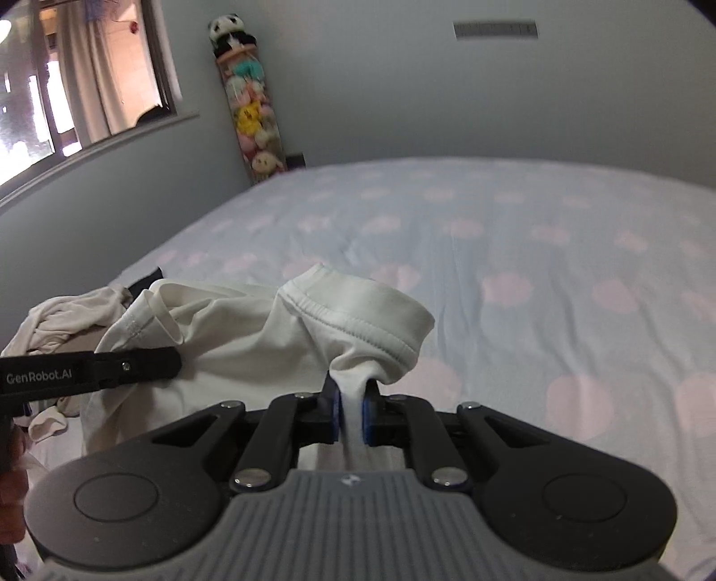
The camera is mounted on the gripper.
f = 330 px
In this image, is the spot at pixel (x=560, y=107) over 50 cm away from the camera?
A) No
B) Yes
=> B) Yes
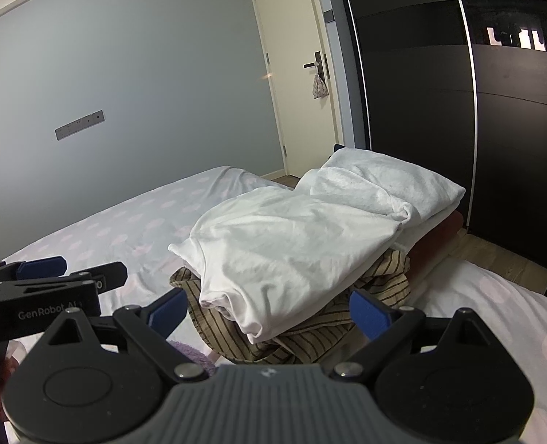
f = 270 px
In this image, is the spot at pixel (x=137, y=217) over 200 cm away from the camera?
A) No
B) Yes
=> A) No
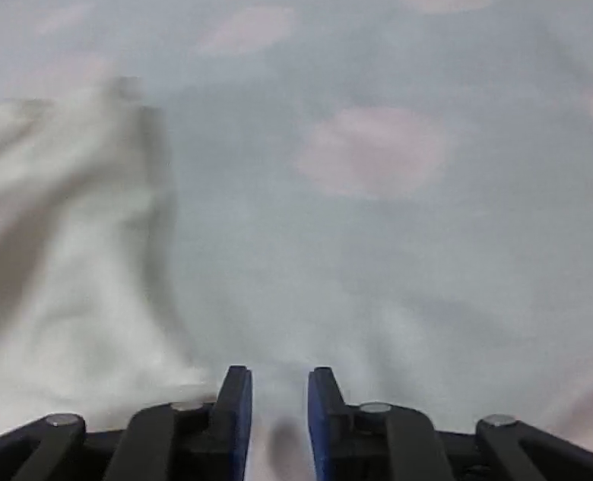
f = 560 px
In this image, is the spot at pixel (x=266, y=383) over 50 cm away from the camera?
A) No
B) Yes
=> A) No
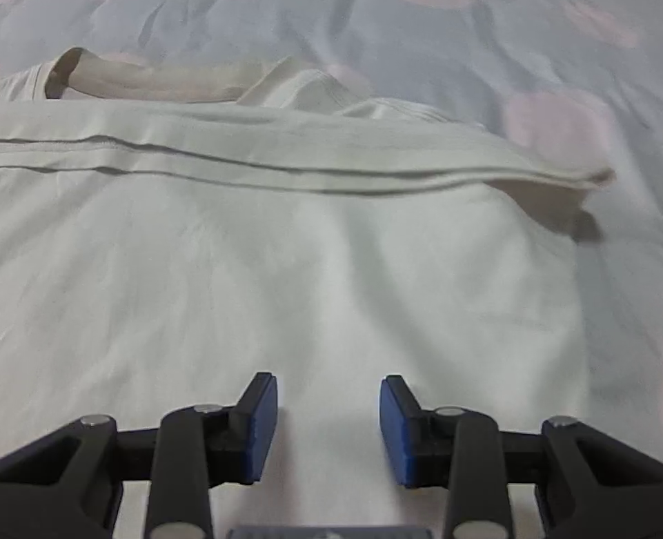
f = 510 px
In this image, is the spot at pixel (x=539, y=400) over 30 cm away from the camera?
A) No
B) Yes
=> A) No
